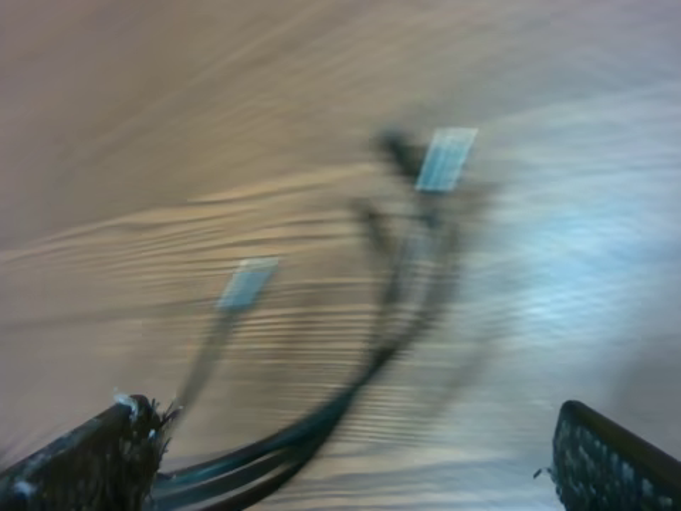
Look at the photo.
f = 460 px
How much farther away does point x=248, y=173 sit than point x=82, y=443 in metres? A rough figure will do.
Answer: About 0.24 meters.
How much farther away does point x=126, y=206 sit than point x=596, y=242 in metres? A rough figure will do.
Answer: About 0.17 meters.
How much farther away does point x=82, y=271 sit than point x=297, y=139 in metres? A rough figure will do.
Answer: About 0.10 meters.
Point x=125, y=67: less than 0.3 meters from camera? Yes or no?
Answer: No.
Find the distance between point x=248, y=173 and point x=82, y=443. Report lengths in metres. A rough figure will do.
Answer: About 0.26 meters.
